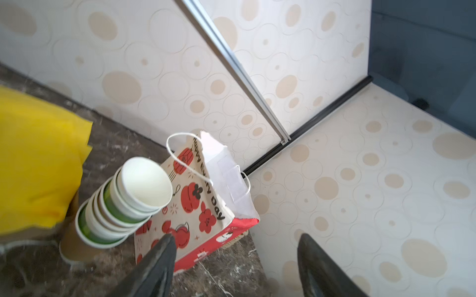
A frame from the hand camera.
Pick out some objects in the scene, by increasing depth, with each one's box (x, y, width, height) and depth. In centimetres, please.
- stacked paper cup: [60, 157, 113, 107], 24.5 cm
- red white paper bag: [134, 131, 125, 141], 31.0 cm

